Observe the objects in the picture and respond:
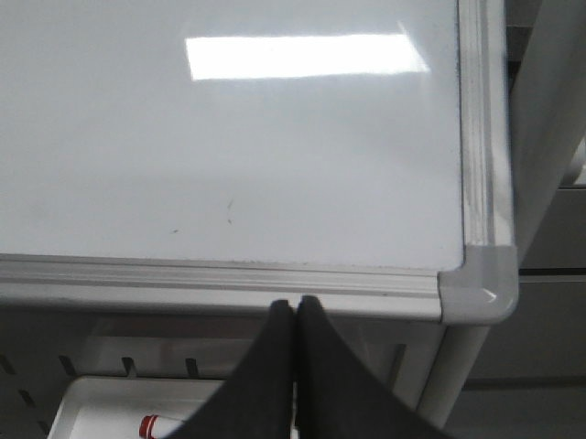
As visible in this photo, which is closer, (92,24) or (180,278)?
(180,278)

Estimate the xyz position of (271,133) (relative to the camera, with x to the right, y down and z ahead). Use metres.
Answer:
(-0.011, -0.033, 0.196)

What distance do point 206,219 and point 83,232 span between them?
0.050 metres

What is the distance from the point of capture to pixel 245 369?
81mm

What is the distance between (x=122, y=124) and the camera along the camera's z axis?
0.639 feet

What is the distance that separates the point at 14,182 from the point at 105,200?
3.9 cm

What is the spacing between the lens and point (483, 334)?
0.688 ft

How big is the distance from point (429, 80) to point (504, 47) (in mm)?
37

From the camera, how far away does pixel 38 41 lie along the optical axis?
0.653 feet

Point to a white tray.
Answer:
(102, 406)

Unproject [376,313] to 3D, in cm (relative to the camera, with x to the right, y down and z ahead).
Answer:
(3.2, 4.1, 17.8)

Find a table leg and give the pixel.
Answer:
(458,366)

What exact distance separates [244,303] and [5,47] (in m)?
0.153

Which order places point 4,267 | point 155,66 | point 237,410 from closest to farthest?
point 237,410
point 4,267
point 155,66

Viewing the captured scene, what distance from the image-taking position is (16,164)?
0.624 ft

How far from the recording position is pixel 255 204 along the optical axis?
190 mm

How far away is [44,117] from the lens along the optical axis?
0.194 meters

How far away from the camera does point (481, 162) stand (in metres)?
0.195

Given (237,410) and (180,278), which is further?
(180,278)
